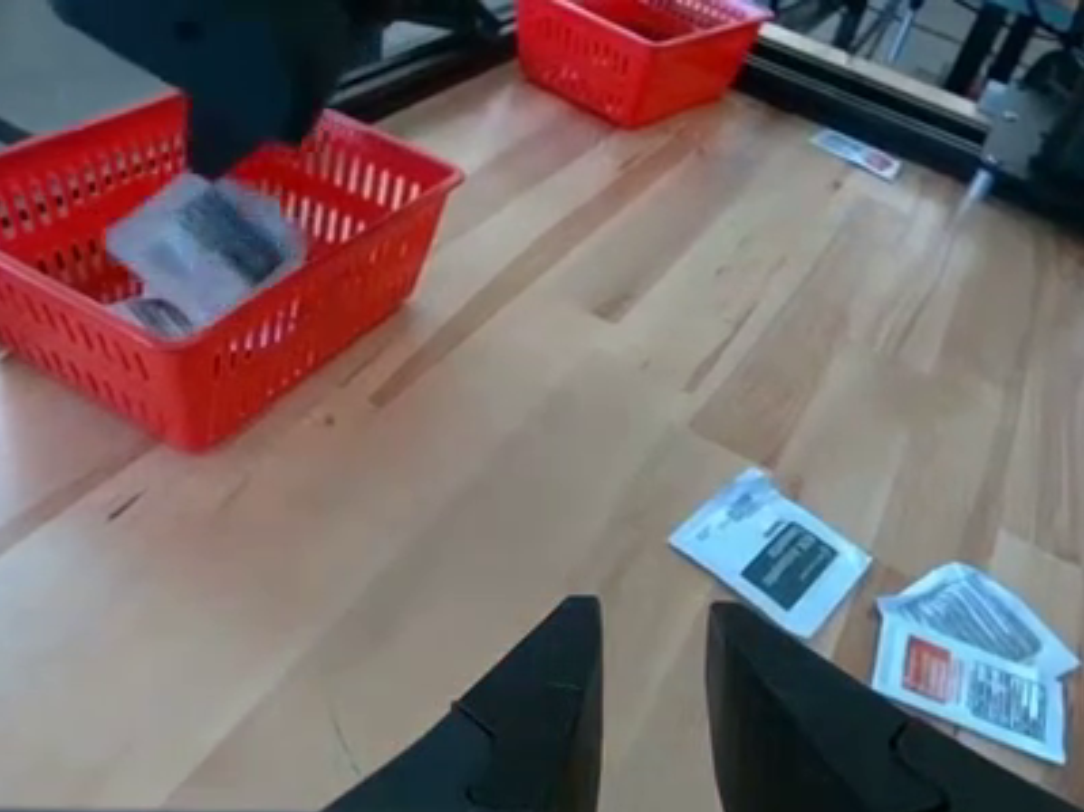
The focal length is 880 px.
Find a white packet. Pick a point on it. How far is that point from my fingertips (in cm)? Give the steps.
Where the fingertips would meet: at (672, 652), depth ~ 11.0 cm
White packet: at (786, 560), depth ~ 31.0 cm
Ahead = object depth - fingertip depth = 31.0 - 11.0 = 20.0 cm
Right of the fingertips ~ 5.9 cm
Down from the fingertips ~ 0.3 cm
Straight-line distance = sqrt(ahead**2 + right**2 + down**2) = sqrt(20.0**2 + 5.9**2 + 0.3**2) = 20.9 cm
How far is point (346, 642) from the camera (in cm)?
25.1
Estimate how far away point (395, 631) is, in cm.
25.7
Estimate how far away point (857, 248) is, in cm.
49.2
